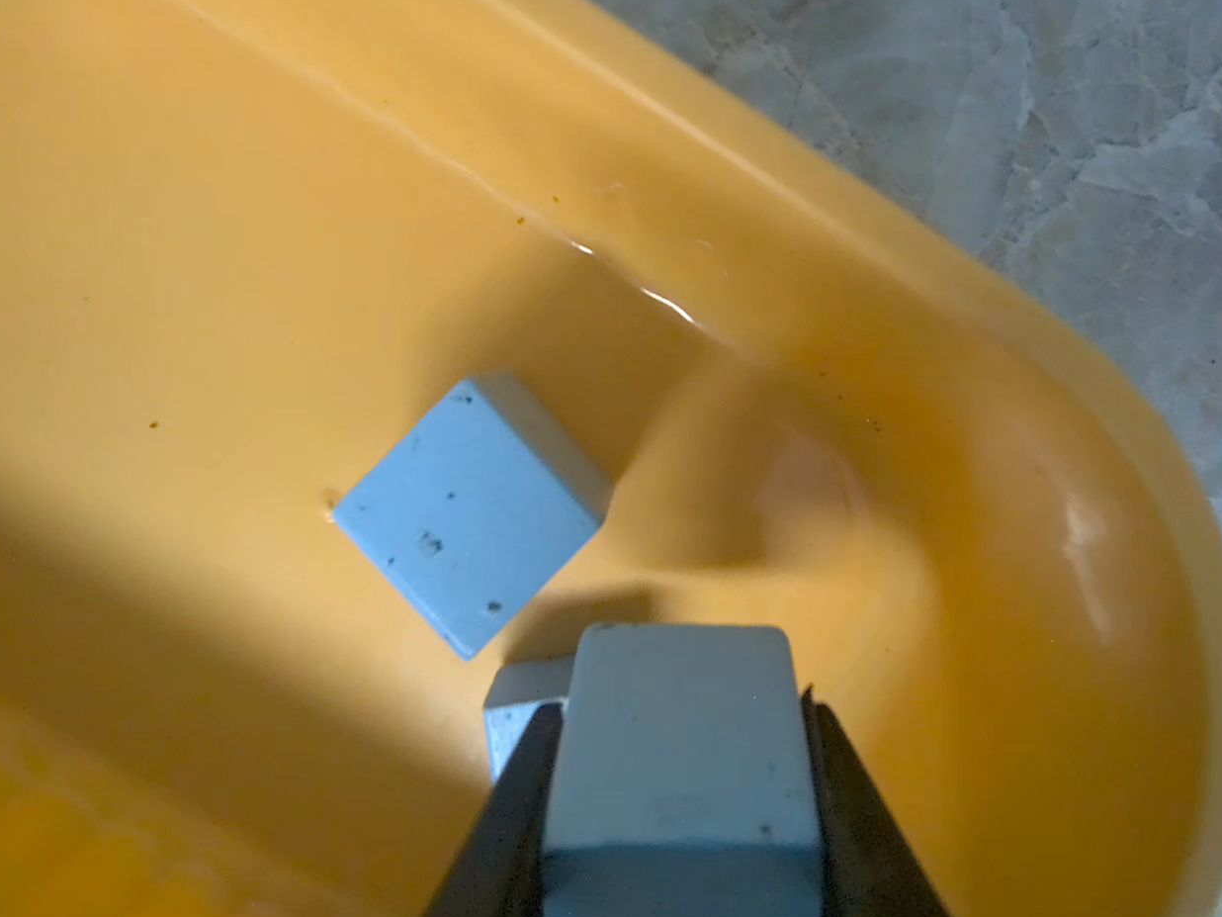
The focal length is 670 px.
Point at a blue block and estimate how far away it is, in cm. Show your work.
Position in the image: (480, 505)
Edges: (407, 436), (549, 578)
Apparent size = √((549 - 407)² + (578 - 436)²) = 201 px
True size ≈ 2.9 cm
Distance = focal length × true size / apparent size = 670 × 2.9 / 201 = 9.7 cm
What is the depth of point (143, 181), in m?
0.123
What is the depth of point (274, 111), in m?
0.122
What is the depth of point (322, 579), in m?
0.127
